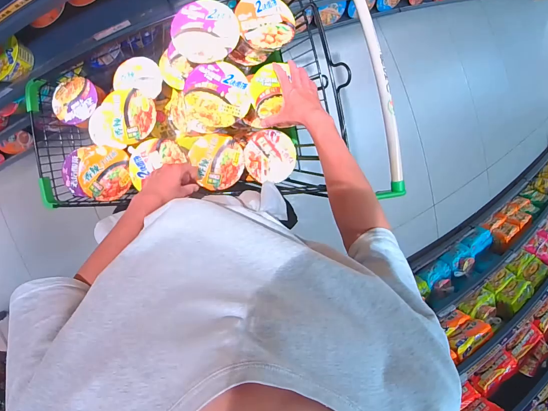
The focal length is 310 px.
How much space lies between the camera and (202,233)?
1.258ft

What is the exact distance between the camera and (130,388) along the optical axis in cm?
18.2

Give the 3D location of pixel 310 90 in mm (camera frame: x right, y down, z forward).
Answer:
(78, -218, 568)

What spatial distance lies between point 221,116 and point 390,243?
15.74 inches

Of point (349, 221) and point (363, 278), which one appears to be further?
point (349, 221)

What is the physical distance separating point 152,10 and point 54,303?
0.709 metres

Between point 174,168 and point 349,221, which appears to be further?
point 174,168

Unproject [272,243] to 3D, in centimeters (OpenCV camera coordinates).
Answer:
(-0.2, 4.4, 36.6)

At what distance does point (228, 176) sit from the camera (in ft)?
2.355

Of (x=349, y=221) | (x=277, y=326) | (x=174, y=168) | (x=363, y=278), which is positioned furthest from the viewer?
(x=174, y=168)

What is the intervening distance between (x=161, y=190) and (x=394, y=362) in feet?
1.509

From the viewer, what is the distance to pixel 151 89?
70.7 centimetres

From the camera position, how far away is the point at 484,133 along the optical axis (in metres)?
1.856

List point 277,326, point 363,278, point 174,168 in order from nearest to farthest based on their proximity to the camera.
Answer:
point 277,326 → point 363,278 → point 174,168

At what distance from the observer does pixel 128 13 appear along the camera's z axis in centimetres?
61.1

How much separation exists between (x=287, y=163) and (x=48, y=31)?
777mm

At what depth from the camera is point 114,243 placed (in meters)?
0.419

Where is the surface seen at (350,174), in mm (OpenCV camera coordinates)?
(119, -45, 464)

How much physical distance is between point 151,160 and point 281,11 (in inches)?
18.09

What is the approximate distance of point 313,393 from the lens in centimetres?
18.4

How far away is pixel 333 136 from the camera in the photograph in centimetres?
50.2

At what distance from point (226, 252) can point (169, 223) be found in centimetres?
10.1
